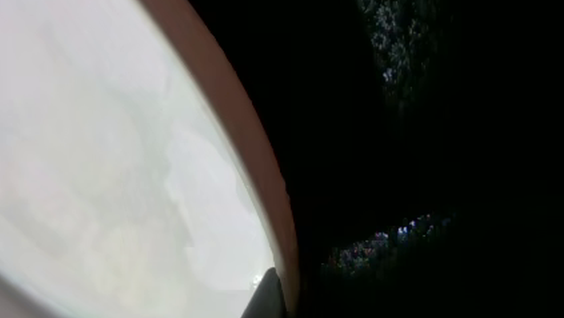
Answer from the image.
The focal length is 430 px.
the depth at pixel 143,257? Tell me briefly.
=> Relative to the camera, pixel 143,257 sits at a depth of 0.127 m.
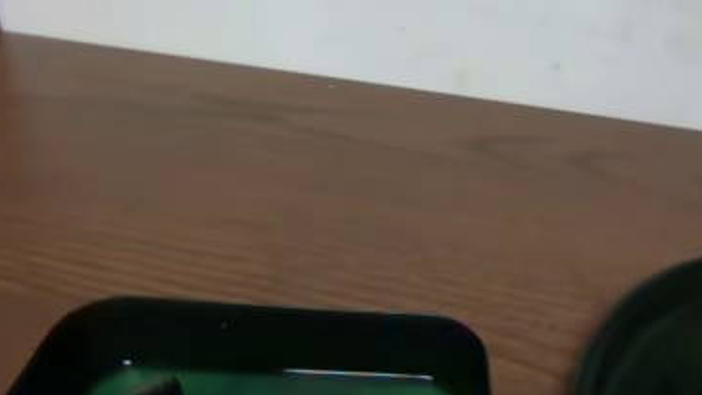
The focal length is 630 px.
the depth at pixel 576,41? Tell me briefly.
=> Relative to the camera, pixel 576,41 sits at a depth of 0.548 m.
